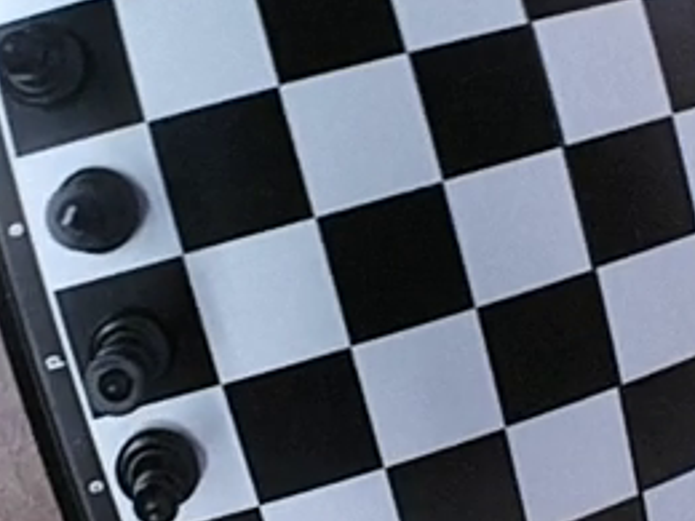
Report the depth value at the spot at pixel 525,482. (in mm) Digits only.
223
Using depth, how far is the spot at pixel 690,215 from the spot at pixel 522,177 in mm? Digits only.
49
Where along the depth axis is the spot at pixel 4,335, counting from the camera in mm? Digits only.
201
